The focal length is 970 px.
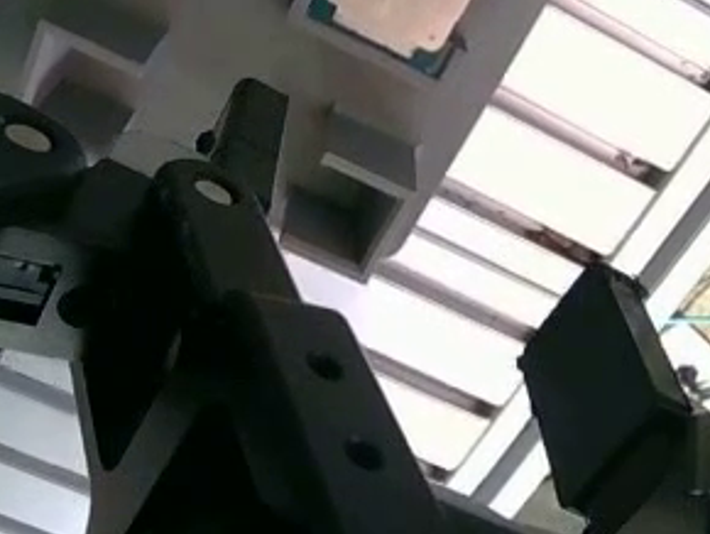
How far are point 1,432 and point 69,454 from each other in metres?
0.03

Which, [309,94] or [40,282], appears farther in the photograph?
[309,94]

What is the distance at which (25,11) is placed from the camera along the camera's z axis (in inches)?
12.70

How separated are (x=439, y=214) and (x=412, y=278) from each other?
29 mm

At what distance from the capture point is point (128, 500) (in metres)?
0.10

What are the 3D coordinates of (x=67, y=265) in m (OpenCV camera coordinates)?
(-0.030, 0.000, 0.102)

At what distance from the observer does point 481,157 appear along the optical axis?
1.149 feet

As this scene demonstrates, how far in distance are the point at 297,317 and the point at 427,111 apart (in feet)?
0.83

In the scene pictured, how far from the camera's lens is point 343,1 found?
0.998 ft

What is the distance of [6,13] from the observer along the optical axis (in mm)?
323

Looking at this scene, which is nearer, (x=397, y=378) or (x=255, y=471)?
(x=255, y=471)

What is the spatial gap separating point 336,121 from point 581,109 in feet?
0.29

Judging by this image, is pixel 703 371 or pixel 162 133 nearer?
pixel 162 133

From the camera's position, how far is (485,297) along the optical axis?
0.38 m

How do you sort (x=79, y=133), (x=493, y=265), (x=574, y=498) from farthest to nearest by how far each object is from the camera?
(x=493, y=265), (x=79, y=133), (x=574, y=498)

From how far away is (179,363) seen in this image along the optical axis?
0.319 feet

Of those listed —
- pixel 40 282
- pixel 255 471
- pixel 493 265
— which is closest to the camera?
pixel 255 471

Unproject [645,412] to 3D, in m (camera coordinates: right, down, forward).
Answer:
(0.037, 0.019, 0.123)

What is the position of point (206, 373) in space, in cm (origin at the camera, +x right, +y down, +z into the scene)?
(-1.4, 1.0, 9.3)

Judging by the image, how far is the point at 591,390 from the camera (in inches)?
5.32

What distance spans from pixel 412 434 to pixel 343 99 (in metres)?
0.15

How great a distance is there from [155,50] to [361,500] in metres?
0.26

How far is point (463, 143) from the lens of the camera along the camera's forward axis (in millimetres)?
343
